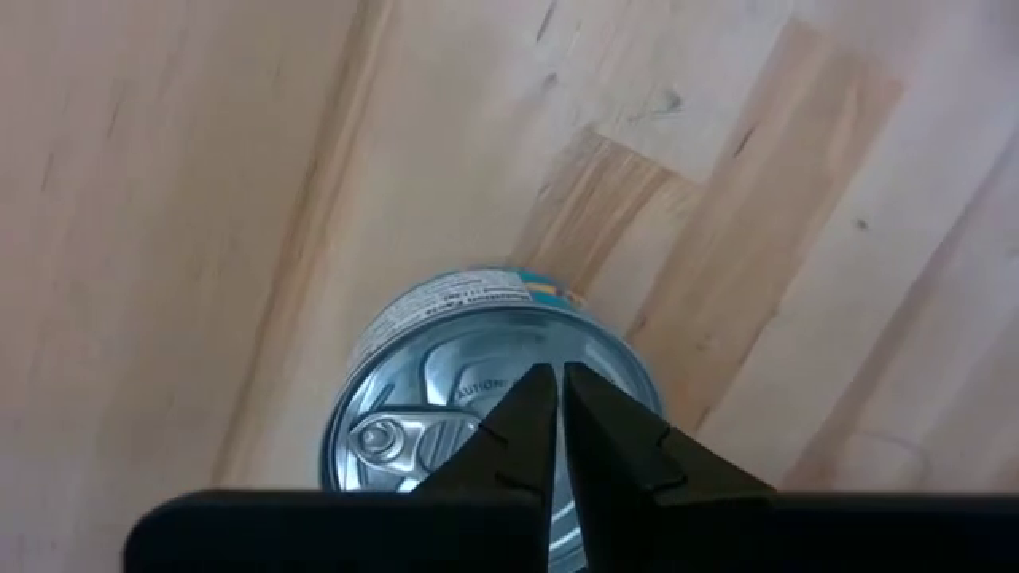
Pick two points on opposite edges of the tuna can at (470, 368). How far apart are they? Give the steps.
Real size ≈ 6.4 cm
Edge pixels: (333, 412), (602, 328)
Apparent size = √((602 - 333)² + (412 - 328)²) = 282 px
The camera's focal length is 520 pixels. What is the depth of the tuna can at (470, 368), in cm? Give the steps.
Depth = focal length × real size / apparent size = 520 × 6.4 / 282 = 11.8 cm
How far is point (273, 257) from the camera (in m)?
0.132
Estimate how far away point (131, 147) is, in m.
0.118
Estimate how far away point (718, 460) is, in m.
0.065
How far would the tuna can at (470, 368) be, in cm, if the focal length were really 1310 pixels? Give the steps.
Depth = focal length × real size / apparent size = 1310 × 6.4 / 282 = 29.7 cm
